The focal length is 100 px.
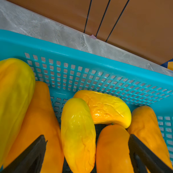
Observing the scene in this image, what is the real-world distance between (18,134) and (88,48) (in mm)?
221

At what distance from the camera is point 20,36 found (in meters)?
0.119

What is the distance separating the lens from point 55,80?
176mm

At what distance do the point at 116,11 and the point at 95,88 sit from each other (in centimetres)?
17.4

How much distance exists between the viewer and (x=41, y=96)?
0.158m

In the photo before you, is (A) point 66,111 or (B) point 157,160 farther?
(A) point 66,111

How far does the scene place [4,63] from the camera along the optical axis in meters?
0.117

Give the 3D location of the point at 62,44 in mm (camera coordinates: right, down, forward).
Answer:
(-61, -102, 247)

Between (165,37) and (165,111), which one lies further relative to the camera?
(165,37)

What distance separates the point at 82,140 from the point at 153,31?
27.7 cm

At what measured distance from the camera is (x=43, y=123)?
0.138m

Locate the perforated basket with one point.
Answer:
[101, 83]

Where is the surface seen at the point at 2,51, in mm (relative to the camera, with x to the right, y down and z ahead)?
(-106, -42, 123)

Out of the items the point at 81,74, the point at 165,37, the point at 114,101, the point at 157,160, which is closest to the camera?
the point at 157,160

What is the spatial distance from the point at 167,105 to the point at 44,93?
0.784 feet

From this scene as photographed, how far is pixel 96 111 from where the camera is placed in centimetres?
16.4

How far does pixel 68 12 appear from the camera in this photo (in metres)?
0.250

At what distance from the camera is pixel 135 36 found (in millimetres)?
259
